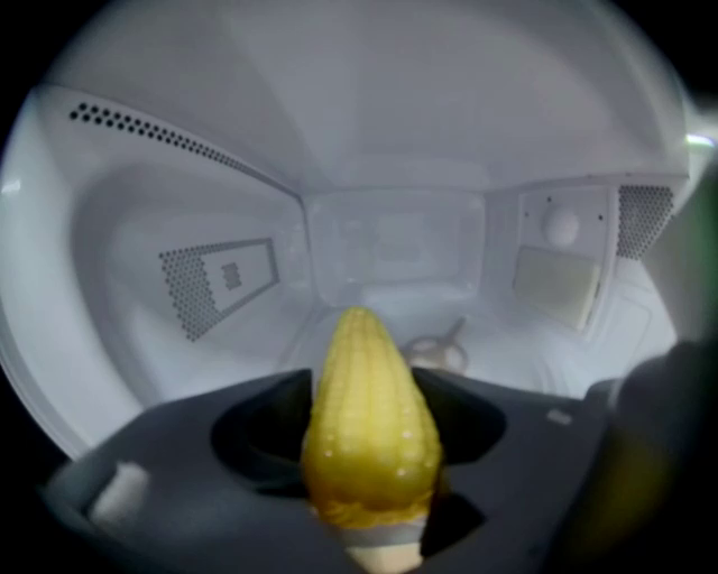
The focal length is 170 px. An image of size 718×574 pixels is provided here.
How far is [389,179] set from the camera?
0.185m

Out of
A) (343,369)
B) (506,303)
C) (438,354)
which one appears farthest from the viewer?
(506,303)

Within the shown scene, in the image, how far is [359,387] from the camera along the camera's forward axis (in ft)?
0.223

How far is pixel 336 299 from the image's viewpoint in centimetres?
25.6

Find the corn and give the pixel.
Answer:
(370, 425)

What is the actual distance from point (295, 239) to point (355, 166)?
115mm

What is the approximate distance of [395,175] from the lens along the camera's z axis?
0.572 ft

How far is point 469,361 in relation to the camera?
5.14 inches

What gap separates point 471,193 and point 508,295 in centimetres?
15.9

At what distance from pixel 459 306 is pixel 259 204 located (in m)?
0.284

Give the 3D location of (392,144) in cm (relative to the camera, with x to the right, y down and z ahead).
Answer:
(2.7, -12.2, 11.8)

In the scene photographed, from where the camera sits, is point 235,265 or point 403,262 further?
point 403,262

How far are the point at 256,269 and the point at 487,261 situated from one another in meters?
0.313

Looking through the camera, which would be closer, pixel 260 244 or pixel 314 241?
pixel 260 244

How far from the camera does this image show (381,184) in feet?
0.645

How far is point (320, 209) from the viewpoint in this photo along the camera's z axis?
21.9 centimetres

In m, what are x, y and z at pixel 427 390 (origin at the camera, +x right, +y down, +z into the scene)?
(0.033, 0.050, 0.071)

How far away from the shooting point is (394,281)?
0.260m
